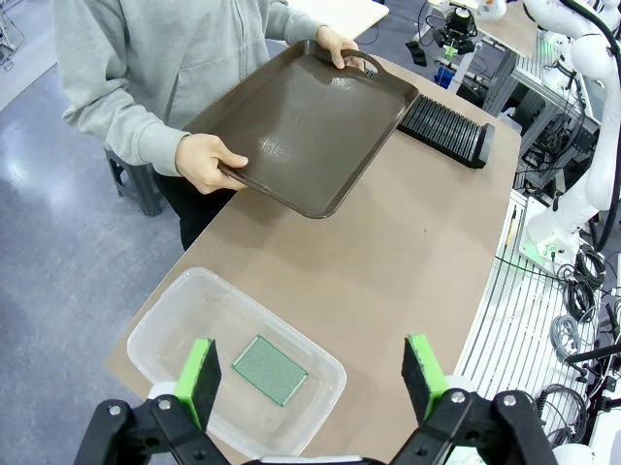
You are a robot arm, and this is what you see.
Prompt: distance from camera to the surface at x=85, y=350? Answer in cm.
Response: 130.9 cm

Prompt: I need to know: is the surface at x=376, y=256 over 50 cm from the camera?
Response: yep

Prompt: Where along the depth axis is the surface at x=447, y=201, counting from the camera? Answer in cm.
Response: 82.6 cm

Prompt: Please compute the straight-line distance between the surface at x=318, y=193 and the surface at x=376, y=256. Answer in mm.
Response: 254 mm

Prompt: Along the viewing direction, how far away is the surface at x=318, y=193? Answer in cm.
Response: 54.2 cm

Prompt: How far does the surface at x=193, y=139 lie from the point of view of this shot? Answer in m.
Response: 0.511 m

